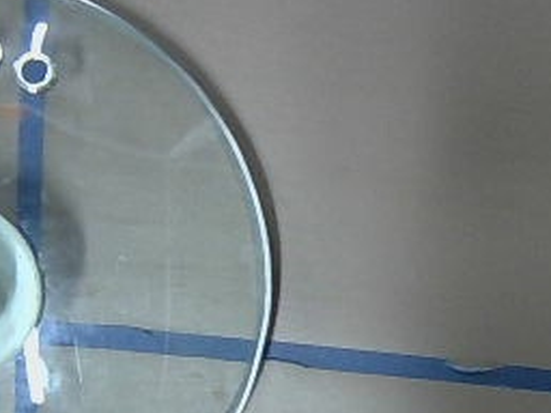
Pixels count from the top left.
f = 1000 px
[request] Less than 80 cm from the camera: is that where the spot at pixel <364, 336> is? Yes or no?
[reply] yes
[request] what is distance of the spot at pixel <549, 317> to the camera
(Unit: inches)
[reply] I'd estimate 16.6 in.
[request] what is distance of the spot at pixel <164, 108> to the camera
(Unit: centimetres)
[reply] I'd say 44.5 cm.
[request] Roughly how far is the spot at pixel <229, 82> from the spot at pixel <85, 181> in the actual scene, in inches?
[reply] They're about 3.0 in apart.
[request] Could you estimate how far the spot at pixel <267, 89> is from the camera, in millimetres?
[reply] That's 439 mm.
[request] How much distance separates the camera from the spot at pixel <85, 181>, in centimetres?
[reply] Roughly 45.0 cm from the viewpoint.
